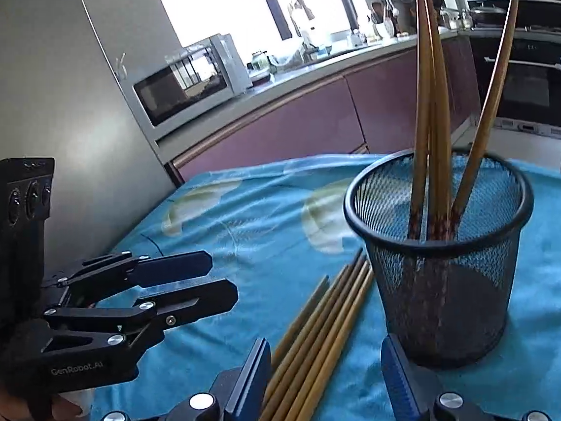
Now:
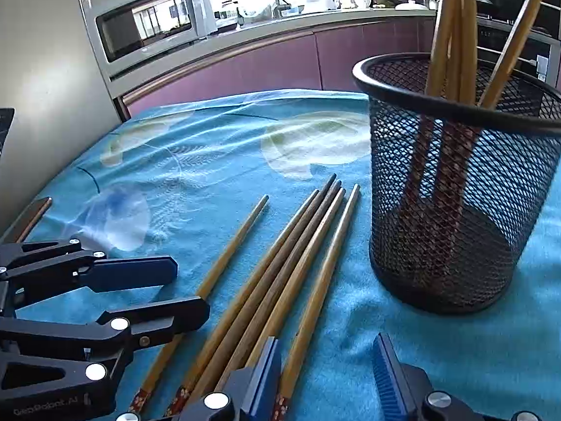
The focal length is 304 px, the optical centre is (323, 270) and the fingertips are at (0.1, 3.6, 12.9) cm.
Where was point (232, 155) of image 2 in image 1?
[277, 229]
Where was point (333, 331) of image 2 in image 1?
[353, 384]
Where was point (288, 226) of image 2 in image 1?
[323, 299]
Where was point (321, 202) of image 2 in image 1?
[349, 275]
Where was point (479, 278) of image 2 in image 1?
[470, 334]
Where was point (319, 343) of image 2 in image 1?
[339, 392]
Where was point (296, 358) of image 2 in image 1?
[312, 397]
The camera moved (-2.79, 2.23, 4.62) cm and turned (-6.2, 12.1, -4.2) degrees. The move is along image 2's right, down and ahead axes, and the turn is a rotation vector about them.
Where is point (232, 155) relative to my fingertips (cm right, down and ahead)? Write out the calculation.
In image 1: (277, 229)
Lens distortion: too large to triangulate
Depth ≈ 26.0 cm
Right of the camera ≈ -8.5 cm
Down from the camera ≈ -10.8 cm
Offset = (right, down, depth) - fingertips = (-8.5, -10.8, 26.0) - (0.1, 3.6, 12.9) = (-8.6, -14.4, 13.1) cm
Between the fingers? no
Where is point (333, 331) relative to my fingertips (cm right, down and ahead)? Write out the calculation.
In image 1: (353, 384)
Lens distortion: small
With the camera's turn undone = (353, 384) rotated by (6.2, -12.1, 4.2) degrees = (282, 348)
Shift in x = 282 - 333 = -51 px
Pixels from centre = 282 - 323 = -41 px
Depth = (focal length · move right - pixels from centre · move ahead) / shift = (304 · (-2.79) - (-41) · 4.62) / (-51) = (-848.16 - (-189.42)) / (-51) = -658.74 / (-51) = 12.9 cm
Right of the camera = (x - centre x) · depth / focal length = (333 - 323) · 12.9 / 304 = 0.4 cm
Down from the camera = (y - centre y) · depth / focal length = (331 - 270) · 12.9 / 304 = 2.6 cm
Offset = (right, down, depth) - fingertips = (0.4, 2.6, 12.9) - (0.1, 3.6, 12.9) = (0.3, -1.0, 0.0) cm
Between the fingers? yes
